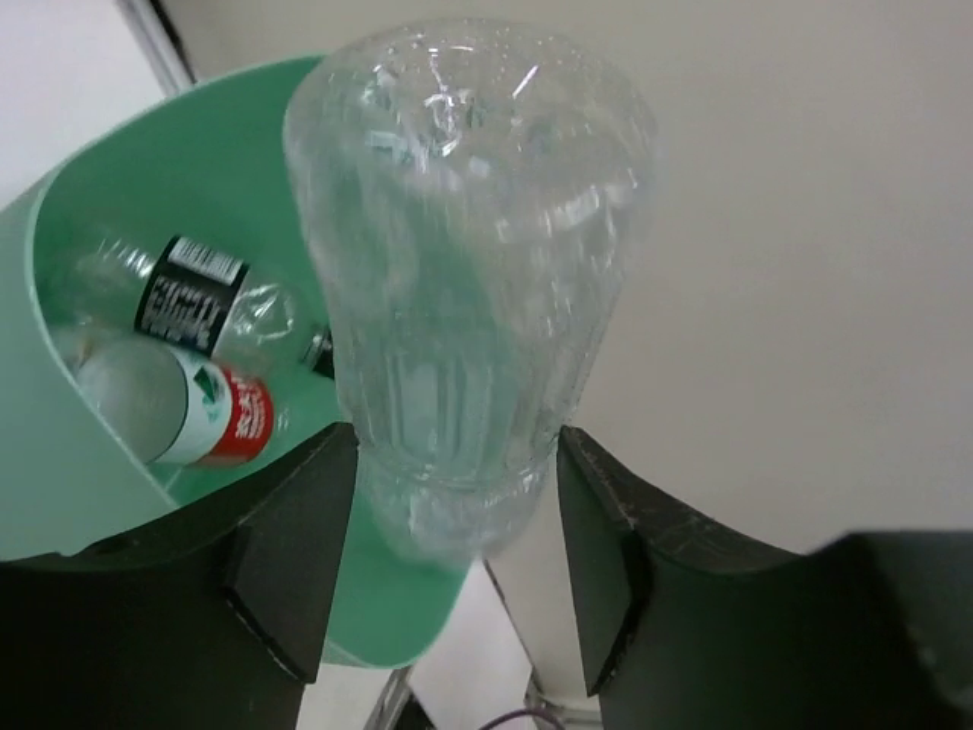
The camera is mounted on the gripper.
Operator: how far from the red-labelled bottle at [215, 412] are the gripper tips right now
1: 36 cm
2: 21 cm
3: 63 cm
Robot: 2
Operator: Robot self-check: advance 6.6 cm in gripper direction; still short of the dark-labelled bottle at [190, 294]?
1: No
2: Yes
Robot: 2
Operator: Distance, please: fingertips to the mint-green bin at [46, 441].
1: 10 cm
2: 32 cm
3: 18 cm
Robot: 1
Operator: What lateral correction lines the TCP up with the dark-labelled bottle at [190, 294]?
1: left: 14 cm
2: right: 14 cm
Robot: 1
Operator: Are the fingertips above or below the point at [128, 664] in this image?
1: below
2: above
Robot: 2
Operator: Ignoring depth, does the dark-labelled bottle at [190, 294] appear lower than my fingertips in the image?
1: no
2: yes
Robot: 1
